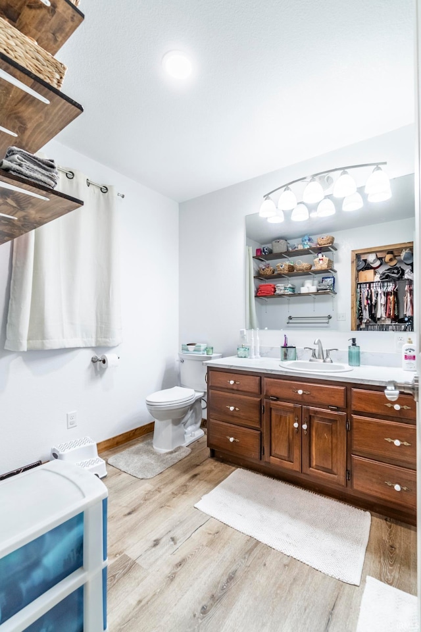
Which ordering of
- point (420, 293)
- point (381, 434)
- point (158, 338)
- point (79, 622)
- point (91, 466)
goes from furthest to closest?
point (158, 338)
point (91, 466)
point (381, 434)
point (79, 622)
point (420, 293)

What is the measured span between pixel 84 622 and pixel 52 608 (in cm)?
12

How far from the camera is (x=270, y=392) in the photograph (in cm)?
207

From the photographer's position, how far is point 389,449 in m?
1.63

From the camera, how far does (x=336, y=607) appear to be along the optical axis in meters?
1.17

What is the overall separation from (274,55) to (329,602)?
2562 mm

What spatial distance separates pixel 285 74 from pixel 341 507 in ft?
8.38

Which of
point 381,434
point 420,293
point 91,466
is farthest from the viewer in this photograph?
point 91,466

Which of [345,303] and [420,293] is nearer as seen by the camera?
[420,293]

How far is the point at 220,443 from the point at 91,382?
119 cm

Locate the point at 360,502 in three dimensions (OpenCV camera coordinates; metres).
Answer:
(0.91, 1.13, 1.79)

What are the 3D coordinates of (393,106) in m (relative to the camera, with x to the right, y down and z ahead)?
(1.18, -1.35, 1.90)

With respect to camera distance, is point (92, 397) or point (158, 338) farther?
point (158, 338)

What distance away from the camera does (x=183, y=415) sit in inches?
103

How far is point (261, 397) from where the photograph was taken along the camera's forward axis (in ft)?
6.96

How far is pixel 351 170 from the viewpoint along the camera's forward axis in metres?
2.29

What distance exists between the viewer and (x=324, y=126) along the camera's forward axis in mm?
2082

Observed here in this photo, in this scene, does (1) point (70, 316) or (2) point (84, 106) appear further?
(1) point (70, 316)

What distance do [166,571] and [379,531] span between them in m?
1.13

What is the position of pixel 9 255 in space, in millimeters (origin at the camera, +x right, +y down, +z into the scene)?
(-1373, -411, 2014)

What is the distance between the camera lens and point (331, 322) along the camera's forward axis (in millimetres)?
2359

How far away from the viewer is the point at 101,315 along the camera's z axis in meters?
2.53

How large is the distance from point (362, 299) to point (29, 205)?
2147 mm
